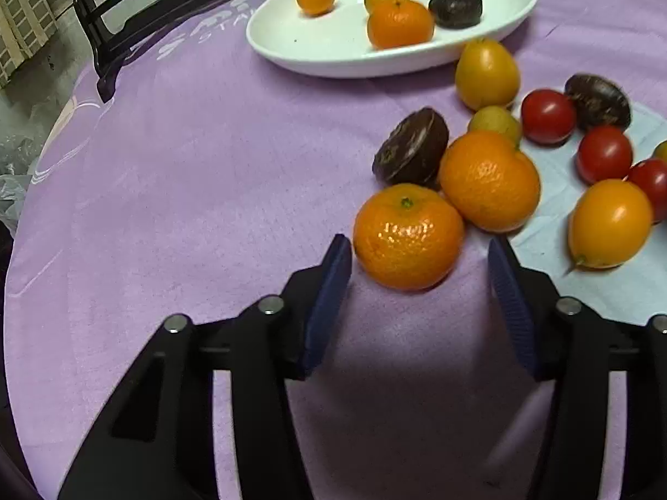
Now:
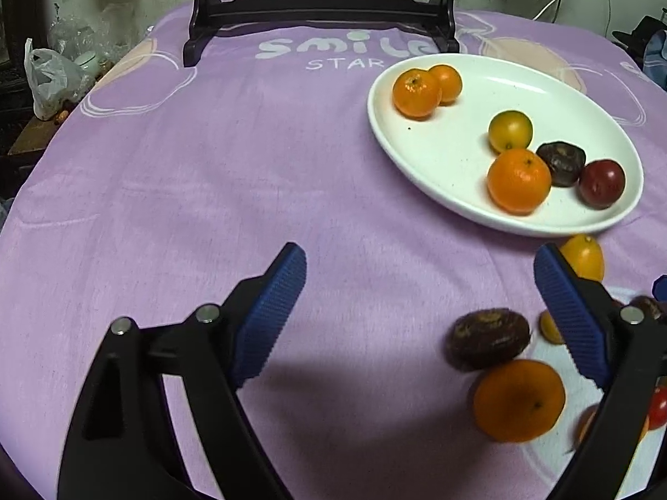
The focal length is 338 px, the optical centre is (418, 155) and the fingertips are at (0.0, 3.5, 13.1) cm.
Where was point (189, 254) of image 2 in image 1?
[132, 225]
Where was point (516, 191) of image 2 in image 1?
[395, 30]
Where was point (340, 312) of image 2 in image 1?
[260, 207]
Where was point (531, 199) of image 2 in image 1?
[415, 31]
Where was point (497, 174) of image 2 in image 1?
[373, 25]
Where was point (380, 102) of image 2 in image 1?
[259, 30]
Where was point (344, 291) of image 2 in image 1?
[260, 187]
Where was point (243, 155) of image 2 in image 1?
[162, 130]
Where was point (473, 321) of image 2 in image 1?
[387, 145]
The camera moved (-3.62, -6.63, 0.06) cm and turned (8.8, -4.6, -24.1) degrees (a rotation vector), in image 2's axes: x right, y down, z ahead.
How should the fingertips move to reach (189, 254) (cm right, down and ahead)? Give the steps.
Same point in image 1: (132, 225)
Lens distortion: too large to triangulate
Depth by eye: about 16.3 cm
Right of the camera: about -13.9 cm
Down from the camera: about 6.0 cm
Offset = (right, down, depth) - fingertips = (-13.9, 6.0, 16.3) - (0.0, 3.5, 13.1) = (-13.9, 2.5, 3.2) cm
Would closing now pinch that exact spot? no
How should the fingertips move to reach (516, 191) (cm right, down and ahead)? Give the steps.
Same point in image 1: (395, 30)
Lens distortion: too large to triangulate
Depth by eye: about 21.3 cm
Right of the camera: about 6.3 cm
Down from the camera: about 2.4 cm
Offset = (right, down, depth) - fingertips = (6.3, 2.4, 21.3) - (0.0, 3.5, 13.1) = (6.3, -1.1, 8.2) cm
Would closing now pinch that exact spot? no
